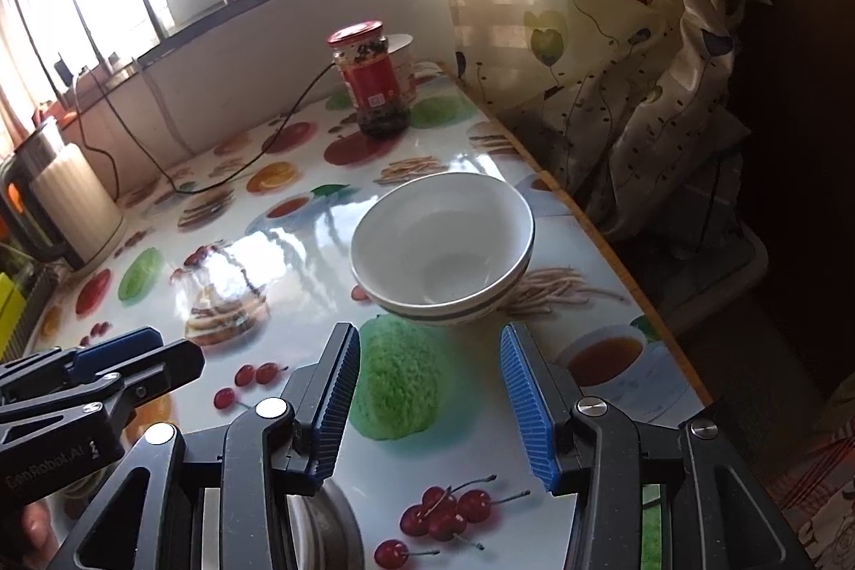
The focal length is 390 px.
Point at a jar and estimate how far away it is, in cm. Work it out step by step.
Position in the image: (376, 97)
Endpoints: (348, 89), (395, 73)
Span in the image = √((395 − 348)² + (89 − 73)²) = 50 px
Real span ≈ 5.6 cm
Distance from the camera = focal length × real span ÷ span in the image = 390 × 5.6 ÷ 50 = 43.7 cm
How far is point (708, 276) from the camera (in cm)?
53.5
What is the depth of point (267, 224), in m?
0.39
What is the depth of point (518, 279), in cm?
20.1
